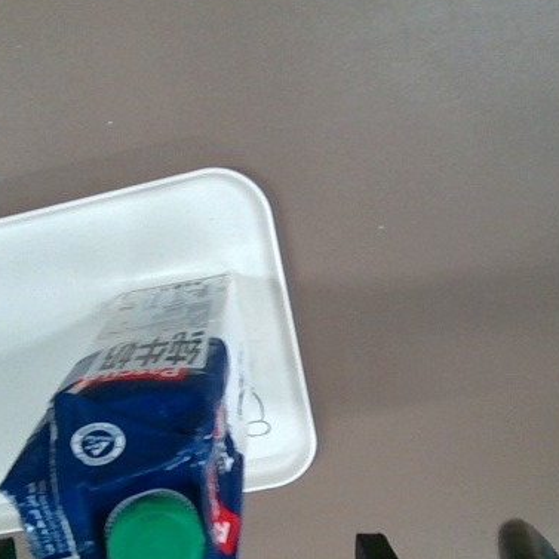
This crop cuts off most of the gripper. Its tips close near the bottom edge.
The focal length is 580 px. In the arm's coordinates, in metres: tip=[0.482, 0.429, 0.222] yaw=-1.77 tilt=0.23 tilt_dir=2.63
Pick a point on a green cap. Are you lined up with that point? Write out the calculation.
Green cap: pixel (153, 537)
Spot straight below the gripper: (197, 481)
Error right in the picture ~ -0.013 m
Error up in the picture ~ -0.012 m
Picture right, in the arm's axes = (cos(yaw), sin(yaw)) = (cos(-1.77), sin(-1.77)) = (-0.198, -0.980)
Picture up, in the arm's axes = (-sin(yaw), cos(yaw)) = (0.980, -0.198)
Move = error right * picture right + error up * picture up = -0.013 * (-0.198, -0.980) + (-0.012) * (0.980, -0.198) = (-0.009, 0.015) m
Target = tip + move = (0.482, 0.429) + (-0.009, 0.015) = (0.473, 0.444) m
Length of the move = sqrt((-0.009)**2 + 0.015**2) = 0.017 m
Lined up (within 0.02 m)? 0.017 < 0.02, so yes
